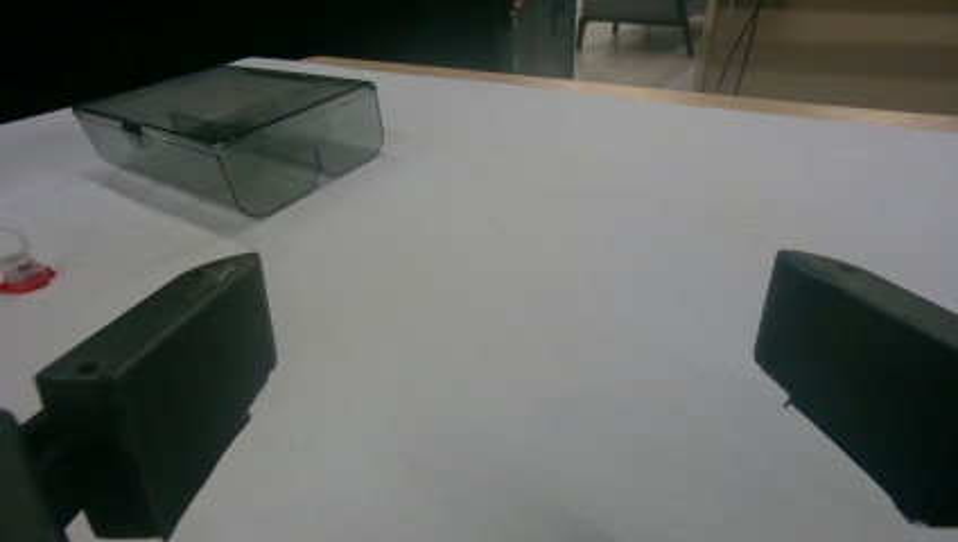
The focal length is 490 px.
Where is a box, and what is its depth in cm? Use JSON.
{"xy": [231, 138], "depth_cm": 25.9}
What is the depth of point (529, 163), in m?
0.324
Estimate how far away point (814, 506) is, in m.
0.128
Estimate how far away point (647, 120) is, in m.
0.369
